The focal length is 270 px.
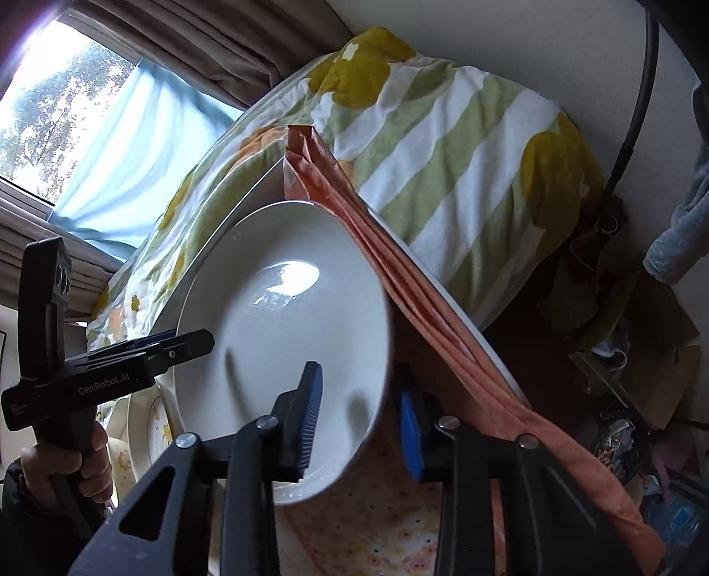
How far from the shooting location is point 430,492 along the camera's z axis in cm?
10.0

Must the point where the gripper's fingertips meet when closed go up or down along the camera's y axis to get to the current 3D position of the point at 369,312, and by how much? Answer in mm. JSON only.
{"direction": "up", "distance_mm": 31}

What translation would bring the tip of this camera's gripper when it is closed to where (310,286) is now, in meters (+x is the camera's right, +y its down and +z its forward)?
(-0.027, -0.044, 0.023)

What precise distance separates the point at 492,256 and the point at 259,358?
295 millimetres

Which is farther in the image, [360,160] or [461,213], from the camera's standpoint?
[360,160]

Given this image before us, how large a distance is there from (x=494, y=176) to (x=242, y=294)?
1.068ft

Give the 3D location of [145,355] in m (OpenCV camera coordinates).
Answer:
(-0.124, 0.032, 0.122)

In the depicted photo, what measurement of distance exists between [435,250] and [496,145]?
183mm

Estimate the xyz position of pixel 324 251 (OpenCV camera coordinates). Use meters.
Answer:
(-0.017, -0.026, 0.141)

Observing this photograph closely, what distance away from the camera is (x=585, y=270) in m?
0.406

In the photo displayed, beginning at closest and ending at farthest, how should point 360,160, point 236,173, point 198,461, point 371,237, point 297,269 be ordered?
point 198,461
point 371,237
point 297,269
point 360,160
point 236,173

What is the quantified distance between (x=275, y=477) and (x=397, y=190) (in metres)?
0.373

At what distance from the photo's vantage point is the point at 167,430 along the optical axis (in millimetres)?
211

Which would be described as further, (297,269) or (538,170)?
(538,170)

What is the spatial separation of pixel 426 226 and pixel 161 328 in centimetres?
32.2

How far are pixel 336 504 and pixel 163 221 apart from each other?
1.070m

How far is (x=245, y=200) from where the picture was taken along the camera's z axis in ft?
0.572

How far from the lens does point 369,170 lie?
1.297 ft

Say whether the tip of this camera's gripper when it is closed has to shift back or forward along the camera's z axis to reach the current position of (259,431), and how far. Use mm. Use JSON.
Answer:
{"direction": "back", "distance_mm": 59}

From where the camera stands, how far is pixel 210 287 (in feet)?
0.618

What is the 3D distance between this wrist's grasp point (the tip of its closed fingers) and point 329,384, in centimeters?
1.6

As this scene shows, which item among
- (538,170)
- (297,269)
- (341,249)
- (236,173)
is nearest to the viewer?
(341,249)

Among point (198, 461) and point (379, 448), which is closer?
point (198, 461)

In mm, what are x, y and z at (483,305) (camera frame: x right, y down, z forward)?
(179, 7, 356)

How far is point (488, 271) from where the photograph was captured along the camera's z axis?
0.324 meters

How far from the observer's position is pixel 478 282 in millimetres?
327

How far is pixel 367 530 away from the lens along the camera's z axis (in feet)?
0.343
